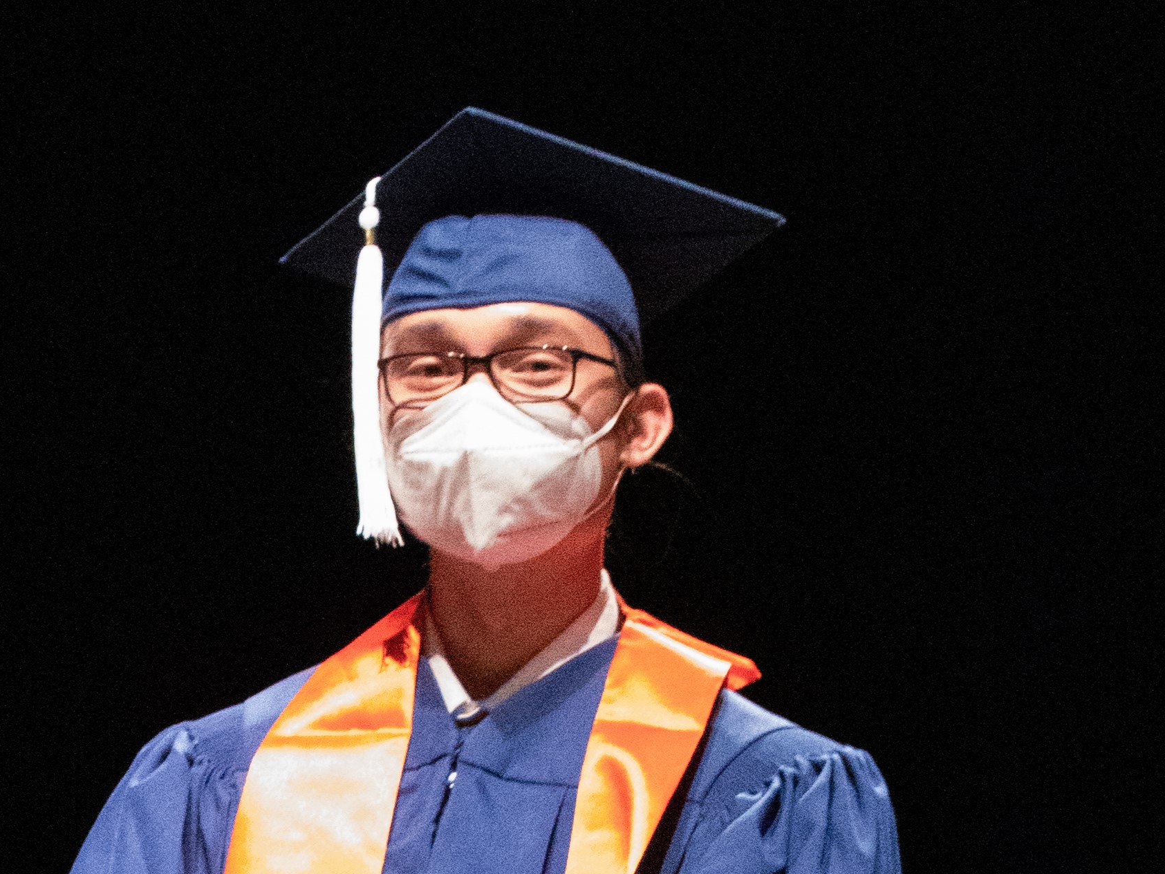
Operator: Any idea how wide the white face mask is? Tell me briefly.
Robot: Close to 13 cm.
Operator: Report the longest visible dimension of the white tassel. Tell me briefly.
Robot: It comes to about 21 cm.
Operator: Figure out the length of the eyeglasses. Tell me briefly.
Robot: About 14 cm, I think.
